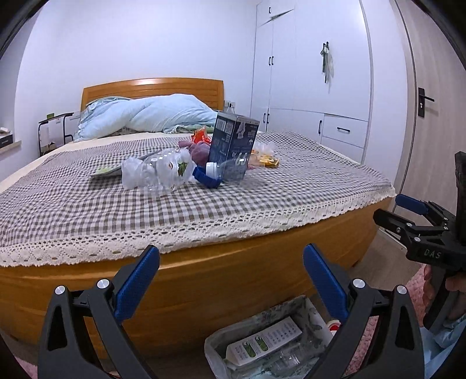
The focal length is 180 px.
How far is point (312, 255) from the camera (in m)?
0.098
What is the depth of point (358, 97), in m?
0.919
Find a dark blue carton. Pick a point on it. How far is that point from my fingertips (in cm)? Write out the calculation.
Where the fingertips would meet: pixel (230, 242), depth ≈ 13.1 cm
Dark blue carton: pixel (235, 132), depth ≈ 30.6 cm
Ahead = object depth - fingertip depth = 30.6 - 13.1 = 17.5 cm
Right of the fingertips ≈ 0.8 cm
Down from the fingertips ≈ -14.8 cm
Straight-line distance = sqrt(ahead^2 + right^2 + down^2) = sqrt(17.5^2 + 0.8^2 + (-14.8)^2) = 22.9 cm
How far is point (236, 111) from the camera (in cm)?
224.2
